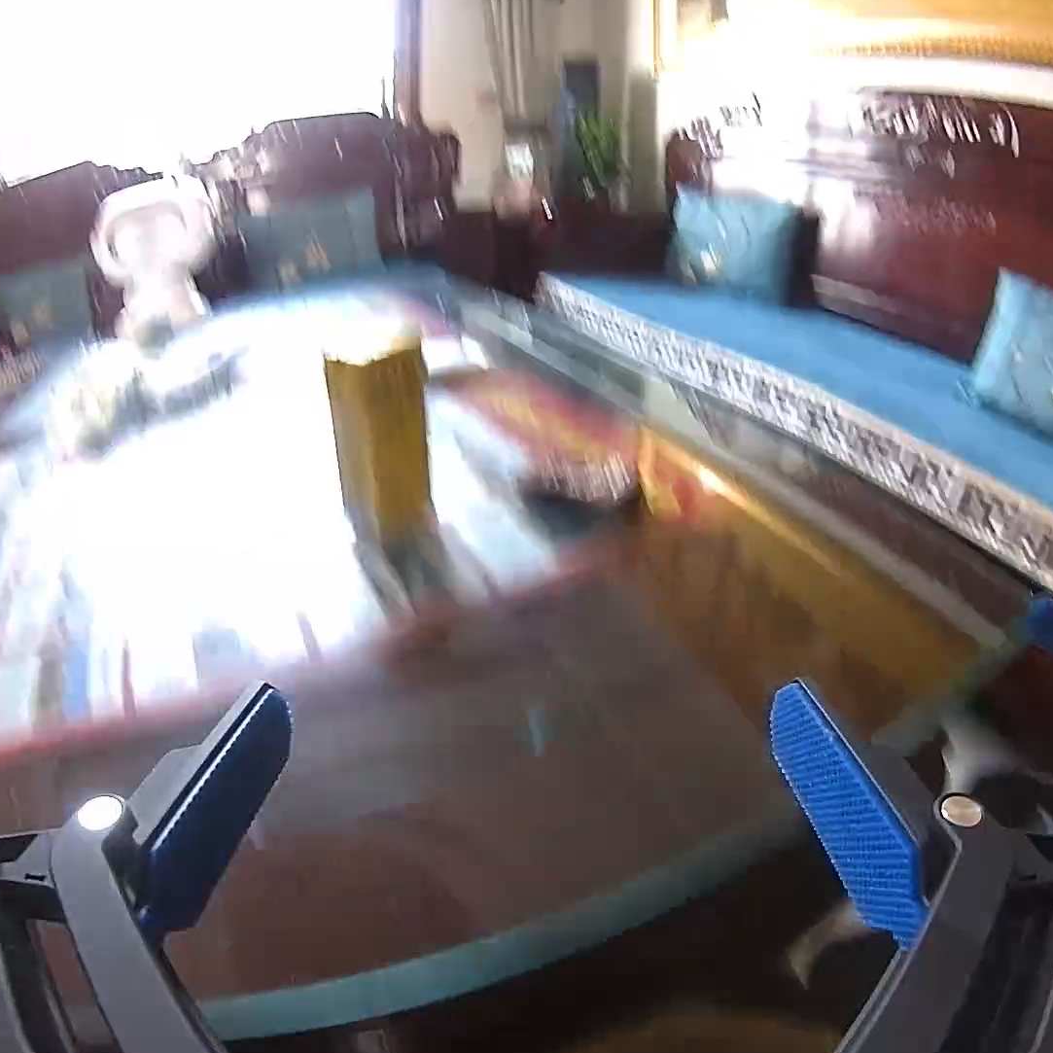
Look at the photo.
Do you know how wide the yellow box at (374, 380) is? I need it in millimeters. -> 55mm
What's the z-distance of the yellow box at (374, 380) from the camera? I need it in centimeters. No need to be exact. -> 31cm
